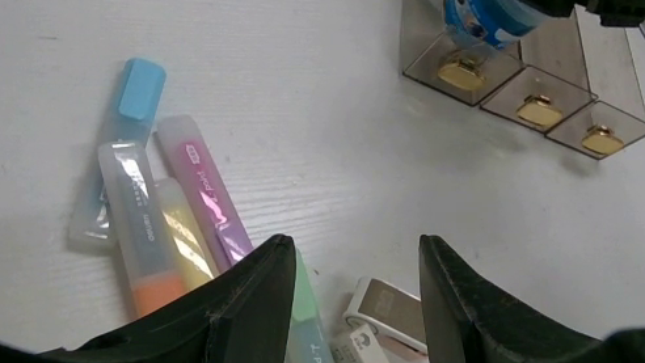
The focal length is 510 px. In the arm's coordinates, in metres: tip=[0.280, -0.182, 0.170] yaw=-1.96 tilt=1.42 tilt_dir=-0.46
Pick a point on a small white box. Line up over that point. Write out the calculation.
Small white box: pixel (362, 361)
Where the gripper would land: (224, 350)
Offset right in the image: about 0.070 m
Offset up in the image: about -0.004 m
Image right, in the arm's axes = (cos(yaw), sin(yaw)) = (cos(-1.96), sin(-1.96)) = (-0.379, -0.925)
Image up, in the arm's axes = (-sin(yaw), cos(yaw)) = (0.925, -0.379)
Move = offset right * image right + offset up * image up = 0.070 * (-0.379, -0.925) + (-0.004) * (0.925, -0.379) = (-0.030, -0.063) m
New position = tip + move = (0.280, -0.182) + (-0.030, -0.063) = (0.250, -0.245) m
Distance to move = sqrt((-0.030)^2 + (-0.063)^2) = 0.070 m
Already lined up (within 0.02 m)? 0.070 >= 0.02, so no
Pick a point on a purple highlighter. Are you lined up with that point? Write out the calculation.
Purple highlighter: pixel (184, 147)
Where the gripper would land: (224, 350)
Offset right in the image: about -0.042 m
Offset up in the image: about 0.108 m
Image right, in the arm's axes = (cos(yaw), sin(yaw)) = (cos(-1.96), sin(-1.96)) = (-0.379, -0.925)
Image up, in the arm's axes = (-sin(yaw), cos(yaw)) = (0.925, -0.379)
Move = offset right * image right + offset up * image up = -0.042 * (-0.379, -0.925) + 0.108 * (0.925, -0.379) = (0.116, -0.002) m
New position = tip + move = (0.280, -0.182) + (0.116, -0.002) = (0.396, -0.184) m
Distance to move = sqrt(0.116^2 + (-0.002)^2) = 0.116 m
Lined up (within 0.02 m)? 0.116 >= 0.02, so no
